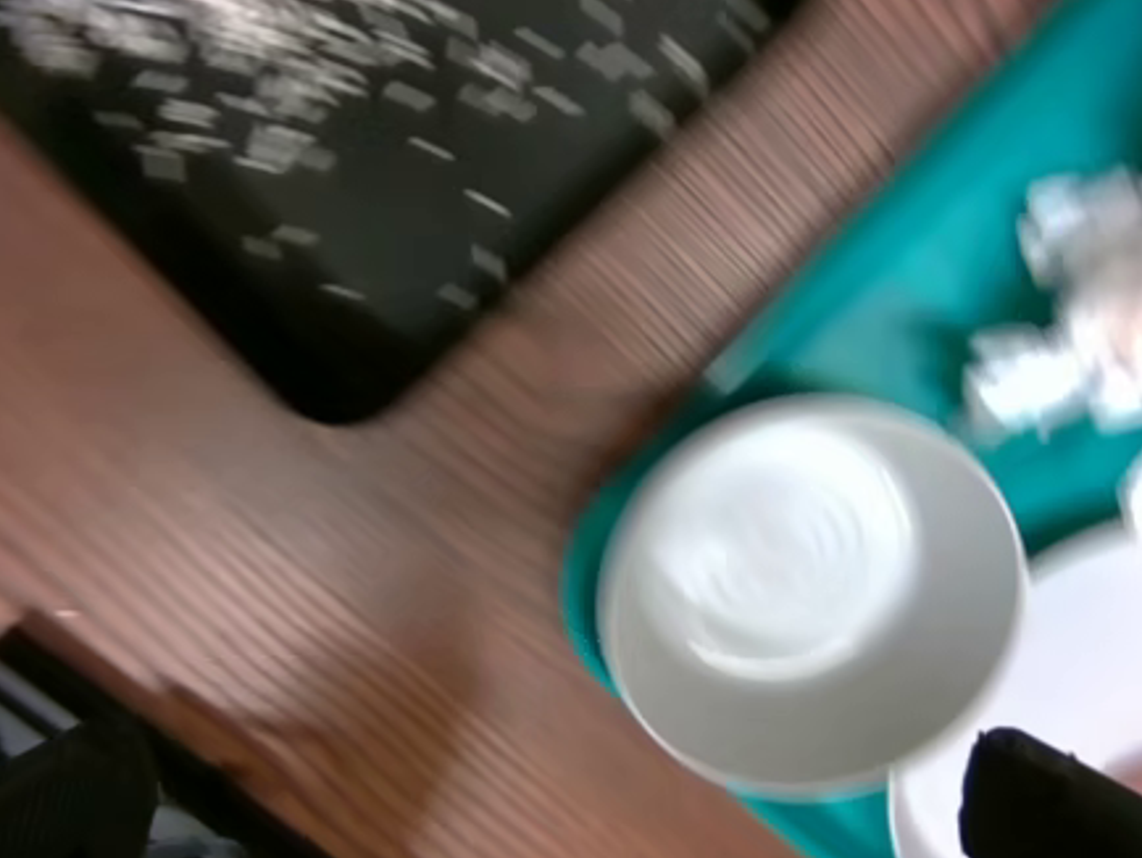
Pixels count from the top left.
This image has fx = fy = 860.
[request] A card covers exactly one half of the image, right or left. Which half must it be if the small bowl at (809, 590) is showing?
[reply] left
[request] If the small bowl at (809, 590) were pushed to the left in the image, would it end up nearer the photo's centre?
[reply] yes
